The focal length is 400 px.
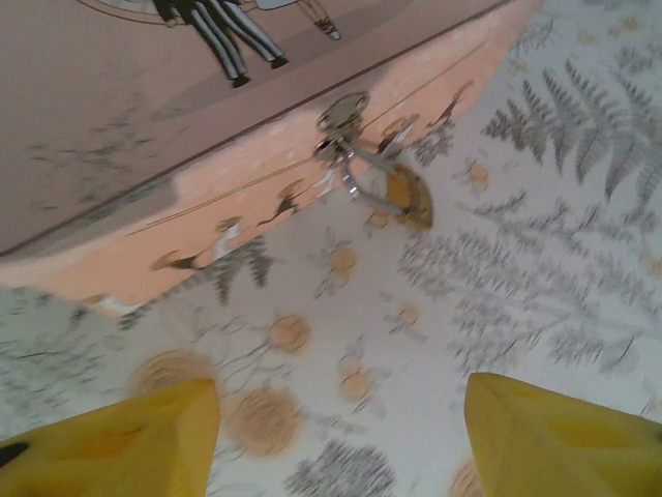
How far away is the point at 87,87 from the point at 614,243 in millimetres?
258

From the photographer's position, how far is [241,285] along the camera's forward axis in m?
0.19

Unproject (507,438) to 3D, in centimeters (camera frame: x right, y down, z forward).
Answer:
(3.1, 3.4, 7.2)

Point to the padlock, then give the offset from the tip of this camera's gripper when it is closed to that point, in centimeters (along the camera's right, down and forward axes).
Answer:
[405,195], offset (3.2, -6.0, 9.7)

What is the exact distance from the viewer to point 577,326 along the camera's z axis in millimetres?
205

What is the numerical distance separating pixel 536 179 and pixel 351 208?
0.364 ft

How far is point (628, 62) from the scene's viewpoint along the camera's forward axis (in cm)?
27.0

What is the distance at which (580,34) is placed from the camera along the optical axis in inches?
10.79

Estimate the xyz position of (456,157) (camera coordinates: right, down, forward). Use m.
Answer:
(0.070, -0.052, 0.231)

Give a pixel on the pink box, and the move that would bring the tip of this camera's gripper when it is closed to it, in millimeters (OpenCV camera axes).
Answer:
(207, 207), offset (-47, -49, 49)

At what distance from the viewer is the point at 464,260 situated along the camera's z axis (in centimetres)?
21.0

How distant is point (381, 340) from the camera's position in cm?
19.2

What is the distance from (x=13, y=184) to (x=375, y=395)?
6.12 inches

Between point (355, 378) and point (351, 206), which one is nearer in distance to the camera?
point (355, 378)

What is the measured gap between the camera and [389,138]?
0.649 ft

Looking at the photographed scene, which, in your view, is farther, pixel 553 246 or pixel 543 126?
pixel 543 126

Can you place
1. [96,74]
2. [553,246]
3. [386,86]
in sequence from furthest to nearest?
[553,246], [386,86], [96,74]

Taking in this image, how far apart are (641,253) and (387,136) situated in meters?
0.16

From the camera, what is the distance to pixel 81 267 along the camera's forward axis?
0.12 m
